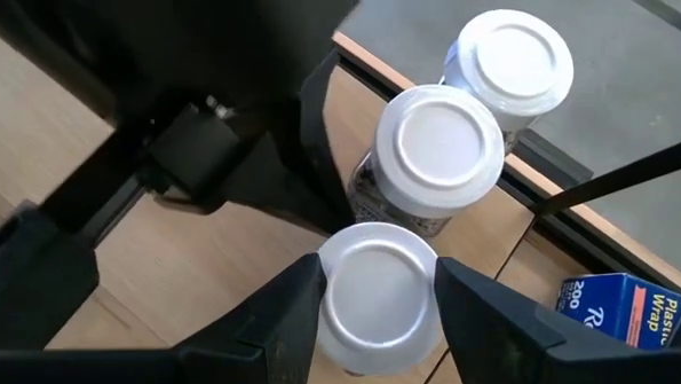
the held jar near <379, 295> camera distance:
10.7 cm
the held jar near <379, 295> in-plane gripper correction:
0.0 cm to the left and 0.5 cm down
